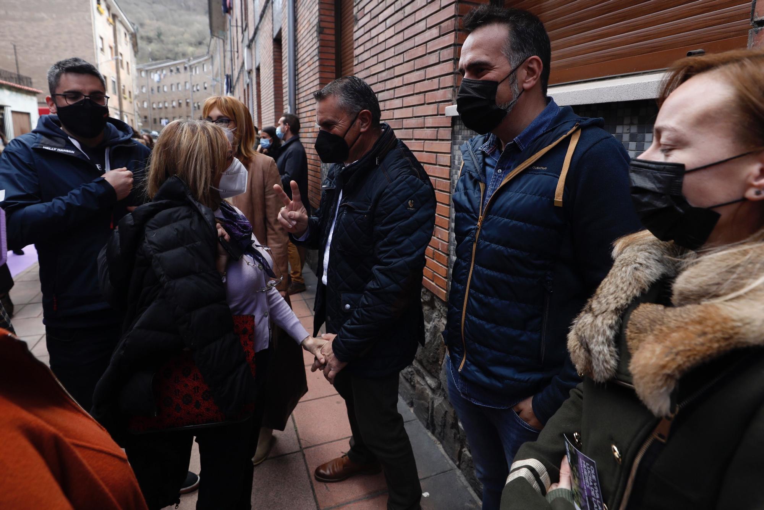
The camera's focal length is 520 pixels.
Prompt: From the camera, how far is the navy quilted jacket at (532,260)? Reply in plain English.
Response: In camera coordinates, the navy quilted jacket at (532,260) has a depth of 103 centimetres.

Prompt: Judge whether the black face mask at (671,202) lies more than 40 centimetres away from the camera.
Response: Yes

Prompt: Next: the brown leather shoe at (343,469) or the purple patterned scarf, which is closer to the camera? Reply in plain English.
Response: Measured from the camera, the closer of the brown leather shoe at (343,469) and the purple patterned scarf is the purple patterned scarf.

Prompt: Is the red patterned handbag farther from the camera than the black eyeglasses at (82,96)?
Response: No

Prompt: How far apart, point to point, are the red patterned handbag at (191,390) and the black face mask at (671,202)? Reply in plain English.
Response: The red patterned handbag at (191,390) and the black face mask at (671,202) sit about 98 centimetres from each other.

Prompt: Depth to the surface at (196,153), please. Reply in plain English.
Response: The surface at (196,153) lies at roughly 116 centimetres from the camera.

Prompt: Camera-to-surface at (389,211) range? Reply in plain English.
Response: The depth at the surface at (389,211) is 128 centimetres.

